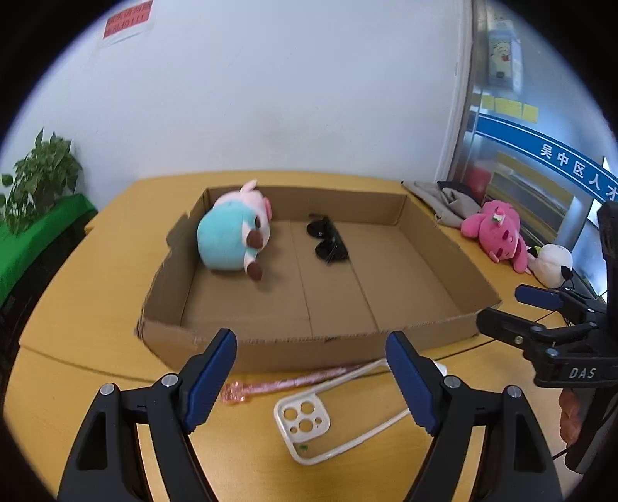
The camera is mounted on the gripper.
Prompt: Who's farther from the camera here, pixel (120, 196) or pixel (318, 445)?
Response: Pixel (120, 196)

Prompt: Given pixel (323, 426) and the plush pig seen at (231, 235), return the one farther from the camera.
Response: The plush pig seen at (231, 235)

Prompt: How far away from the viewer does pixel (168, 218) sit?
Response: About 0.448 metres

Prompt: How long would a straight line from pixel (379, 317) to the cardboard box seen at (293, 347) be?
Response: About 0.158 metres

